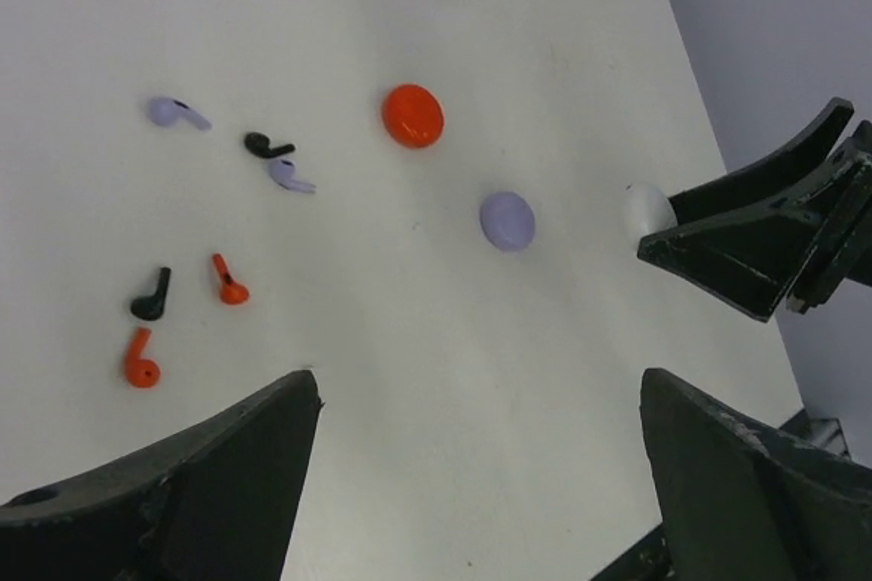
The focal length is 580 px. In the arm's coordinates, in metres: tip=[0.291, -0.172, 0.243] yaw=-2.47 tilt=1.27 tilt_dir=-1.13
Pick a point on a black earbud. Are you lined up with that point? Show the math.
Black earbud: at (146, 308)
Where the gripper would land if lowered vertically: (234, 441)
Error right in the image ≈ -0.057 m
Error up in the image ≈ 0.065 m
Image right, in the arm's axes = (cos(yaw), sin(yaw)) = (cos(-2.47), sin(-2.47)) = (-0.783, -0.622)
Image up, in the arm's axes = (-sin(yaw), cos(yaw)) = (0.622, -0.783)
Move = error right × image right + error up × image up = -0.057 × (-0.783, -0.622) + 0.065 × (0.622, -0.783) = (0.085, -0.015) m
New position = tip + move = (0.291, -0.172) + (0.085, -0.015) = (0.376, -0.187) m
Length of the move = √(0.085² + (-0.015)²) = 0.086 m
Lined up (within 0.02 m)? 0.086 ≥ 0.02, so no
